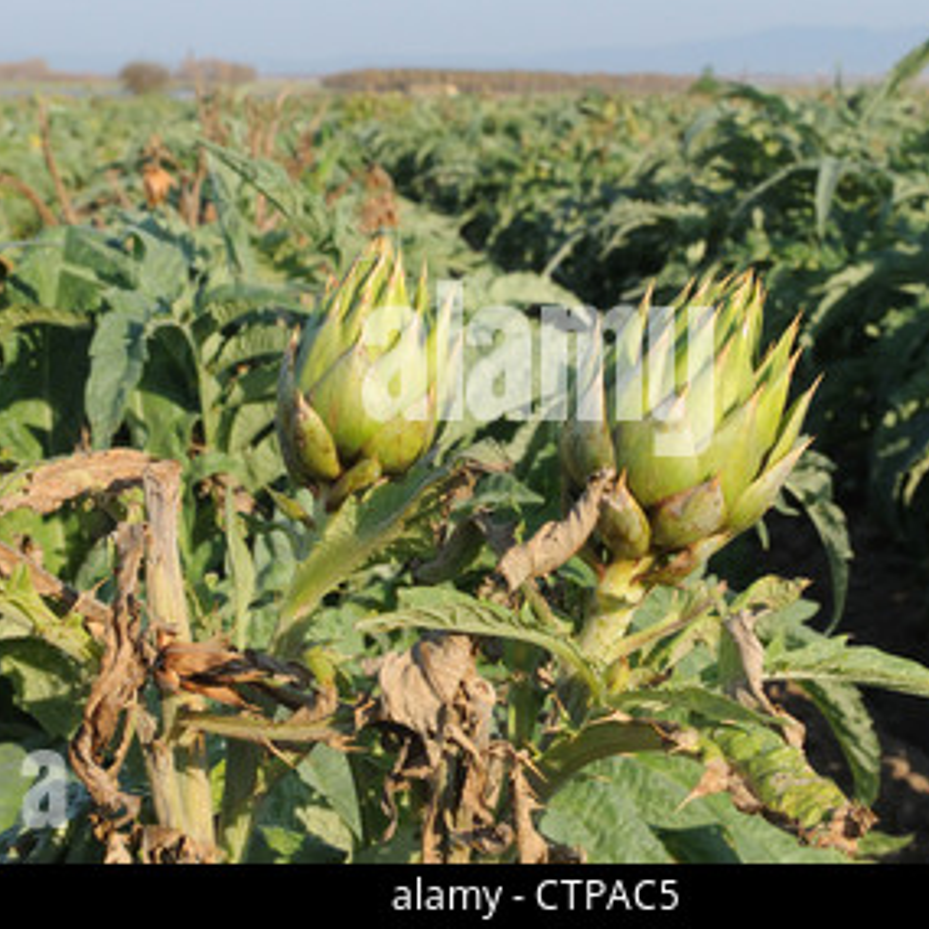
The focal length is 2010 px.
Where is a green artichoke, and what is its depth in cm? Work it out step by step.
Location: (686, 425)
Edges: (640, 572), (738, 275)
Span in pixels = √((738 − 640)² + (572 − 275)²) = 313 px
Real span ≈ 11.7 cm
Depth = focal length × real span / span in pixels = 2010 × 11.7 / 313 = 75.1 cm
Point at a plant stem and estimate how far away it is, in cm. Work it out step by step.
Location: (174, 624)
Edges: (158, 464), (203, 852)
Span in pixels = √((203 − 158)² + (852 − 464)²) = 391 px
Real span ≈ 14.9 cm
Depth = focal length × real span / span in pixels = 2010 × 14.9 / 391 = 76.6 cm
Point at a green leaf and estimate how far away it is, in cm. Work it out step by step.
Location: (484, 624)
Edges: (360, 624), (598, 669)
Span in pixels = √((598 − 360)² + (669 − 624)²) = 242 px
Real span ≈ 8.8 cm
Depth = focal length × real span / span in pixels = 2010 × 8.8 / 242 = 73.1 cm
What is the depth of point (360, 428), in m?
0.784
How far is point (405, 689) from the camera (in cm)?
72.8
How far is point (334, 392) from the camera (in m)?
0.778
